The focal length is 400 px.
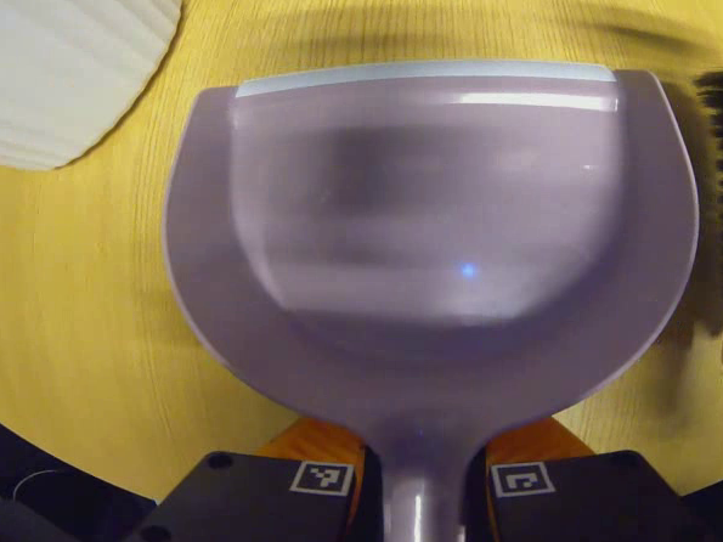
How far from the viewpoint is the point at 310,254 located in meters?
0.154

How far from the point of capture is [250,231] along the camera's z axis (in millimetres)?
158

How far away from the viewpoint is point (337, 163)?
152 millimetres

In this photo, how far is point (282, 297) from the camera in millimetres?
155

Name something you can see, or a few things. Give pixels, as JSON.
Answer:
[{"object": "yellow wooden desktop", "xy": [60, 282]}, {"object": "pale lilac dustpan", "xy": [430, 221]}, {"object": "white ribbed garbage bin", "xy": [22, 57]}]
